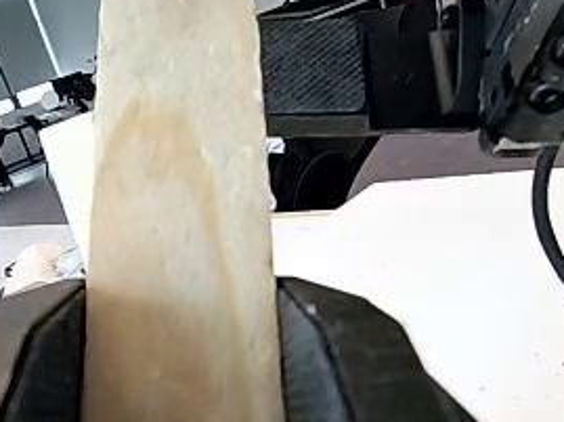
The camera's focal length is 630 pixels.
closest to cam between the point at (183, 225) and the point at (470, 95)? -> point at (183, 225)
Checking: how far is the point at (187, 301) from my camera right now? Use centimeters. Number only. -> 8.5
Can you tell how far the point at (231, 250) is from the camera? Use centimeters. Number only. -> 8.9
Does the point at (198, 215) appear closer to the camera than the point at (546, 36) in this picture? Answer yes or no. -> Yes.
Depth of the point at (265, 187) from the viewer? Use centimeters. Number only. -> 9.3
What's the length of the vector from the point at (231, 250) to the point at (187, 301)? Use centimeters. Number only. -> 0.9
